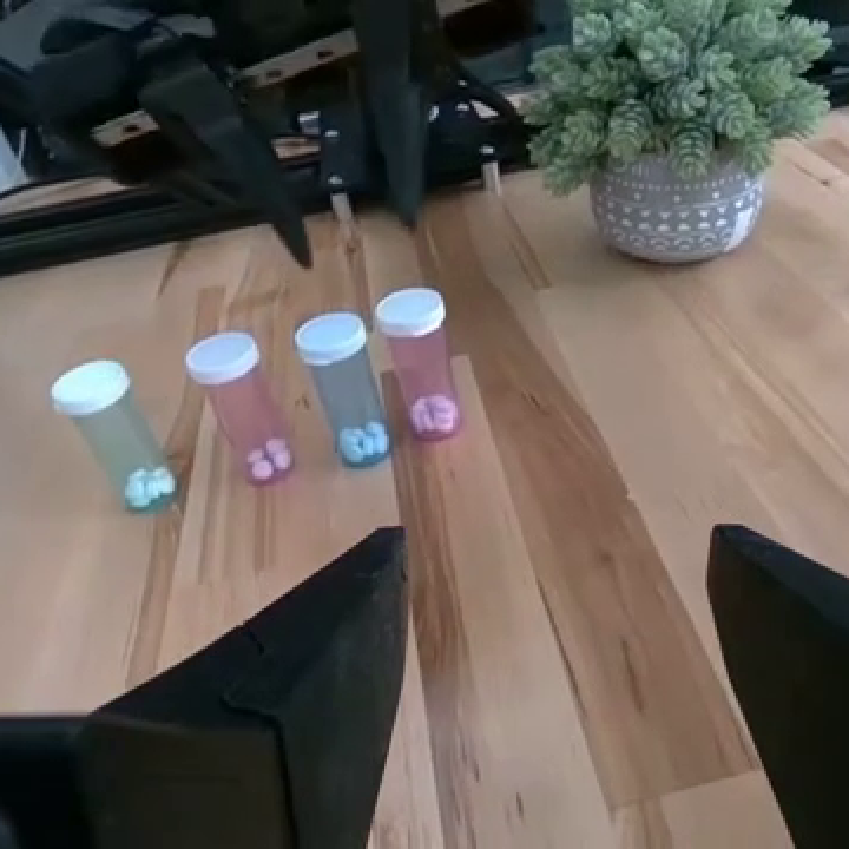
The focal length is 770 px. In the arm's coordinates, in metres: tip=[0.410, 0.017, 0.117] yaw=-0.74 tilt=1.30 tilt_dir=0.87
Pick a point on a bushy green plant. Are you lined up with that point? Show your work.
Bushy green plant: at (675, 81)
Spot straight below the gripper: below the picture
Offset right in the picture ≈ 0.066 m
Offset up in the picture ≈ 0.291 m
Picture right, in the arm's axes = (cos(yaw), sin(yaw)) = (cos(-0.74), sin(-0.74)) = (0.738, -0.674)
Picture up, in the arm's axes = (-sin(yaw), cos(yaw)) = (0.674, 0.738)
Move = offset right · picture right + offset up · picture up = 0.066 · (0.738, -0.674) + 0.291 · (0.674, 0.738) = (0.245, 0.170) m
New position = tip + move = (0.410, 0.017) + (0.245, 0.170) = (0.655, 0.187) m
Length of the move = √(0.245² + 0.170²) = 0.298 m
Lined up (within 0.02 m)? 0.298 ≥ 0.02, so no
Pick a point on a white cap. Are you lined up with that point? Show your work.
White cap: at (413, 310)
Spot straight below the gripper: below the picture
Offset right in the picture ≈ -0.052 m
Offset up in the picture ≈ 0.189 m
Picture right, in the arm's axes = (cos(yaw), sin(yaw)) = (cos(-0.74), sin(-0.74)) = (0.738, -0.674)
Picture up, in the arm's axes = (-sin(yaw), cos(yaw)) = (0.674, 0.738)
Move = offset right · picture right + offset up · picture up = -0.052 · (0.738, -0.674) + 0.189 · (0.674, 0.738) = (0.089, 0.175) m
New position = tip + move = (0.410, 0.017) + (0.089, 0.175) = (0.499, 0.192) m
Length of the move = √(0.089² + 0.175²) = 0.196 m
Lined up (within 0.02 m)? 0.196 ≥ 0.02, so no
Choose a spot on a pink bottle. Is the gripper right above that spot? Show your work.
Pink bottle: at (225, 369)
Spot straight below the gripper: below the picture
Offset right in the picture ≈ -0.123 m
Offset up in the picture ≈ 0.166 m
Picture right, in the arm's axes = (cos(yaw), sin(yaw)) = (cos(-0.74), sin(-0.74)) = (0.738, -0.674)
Picture up, in the arm's axes = (-sin(yaw), cos(yaw)) = (0.674, 0.738)
Move = offset right · picture right + offset up · picture up = -0.123 · (0.738, -0.674) + 0.166 · (0.674, 0.738) = (0.021, 0.205) m
New position = tip + move = (0.410, 0.017) + (0.021, 0.205) = (0.431, 0.222) m
Length of the move = √(0.021² + 0.205²) = 0.206 m
Lined up (within 0.02 m)? 0.206 ≥ 0.02, so no
